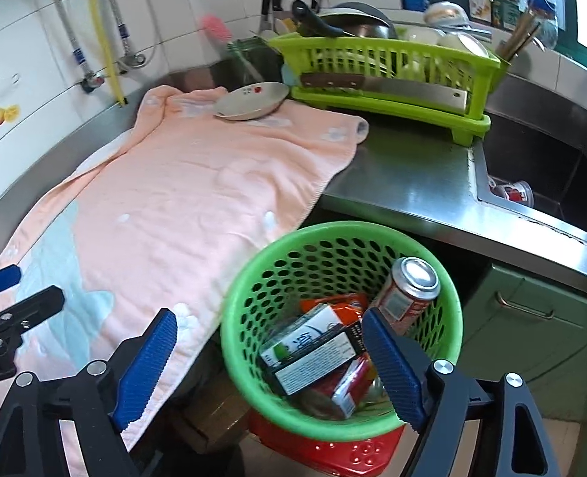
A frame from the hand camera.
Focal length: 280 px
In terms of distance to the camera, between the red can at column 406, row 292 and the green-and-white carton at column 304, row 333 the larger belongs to the green-and-white carton.
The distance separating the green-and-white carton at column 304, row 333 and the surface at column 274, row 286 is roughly 0.08 m.
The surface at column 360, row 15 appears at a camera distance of 0.38 m.
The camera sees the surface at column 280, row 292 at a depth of 0.40 m.
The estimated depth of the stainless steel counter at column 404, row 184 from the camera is 0.37 m.
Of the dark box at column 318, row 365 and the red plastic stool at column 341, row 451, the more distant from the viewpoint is the red plastic stool.
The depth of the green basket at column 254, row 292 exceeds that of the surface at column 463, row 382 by 0.28 m.
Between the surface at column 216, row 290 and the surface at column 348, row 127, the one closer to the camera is the surface at column 216, row 290.
